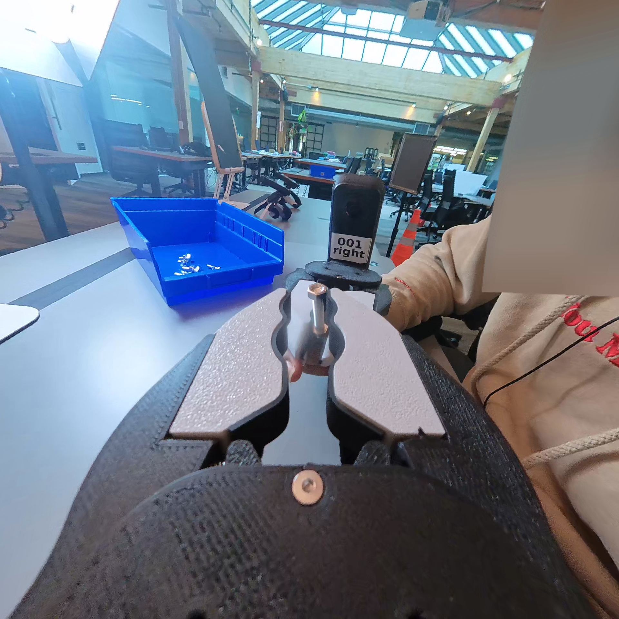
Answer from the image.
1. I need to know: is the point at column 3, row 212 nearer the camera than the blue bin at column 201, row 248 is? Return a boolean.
False
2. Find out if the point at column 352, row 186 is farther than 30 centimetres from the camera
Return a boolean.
False
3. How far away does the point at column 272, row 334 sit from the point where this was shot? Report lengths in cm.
9.5
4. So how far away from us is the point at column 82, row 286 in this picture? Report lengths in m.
0.409
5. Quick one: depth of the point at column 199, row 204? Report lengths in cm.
60.2
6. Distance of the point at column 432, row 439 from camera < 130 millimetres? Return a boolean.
True
